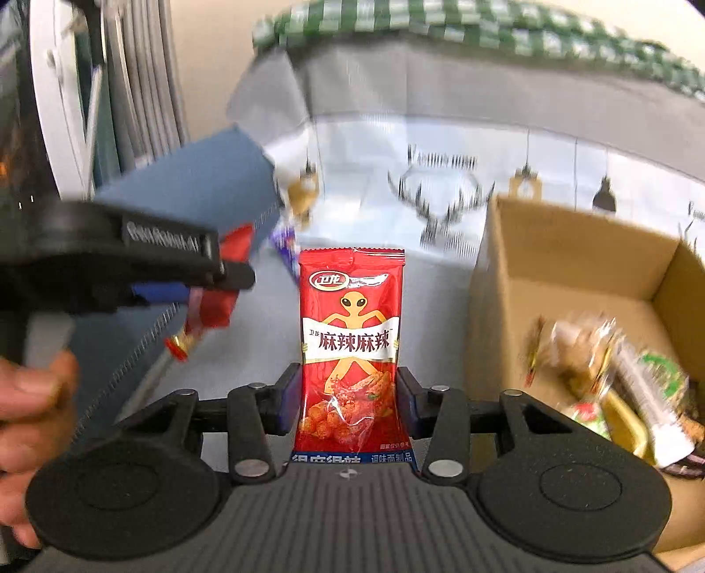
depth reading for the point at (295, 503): 4.9cm
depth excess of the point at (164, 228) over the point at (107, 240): 2.8cm
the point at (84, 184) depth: 56.1cm
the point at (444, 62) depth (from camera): 45.9cm
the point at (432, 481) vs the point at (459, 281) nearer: the point at (432, 481)
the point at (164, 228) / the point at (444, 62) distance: 56.9cm
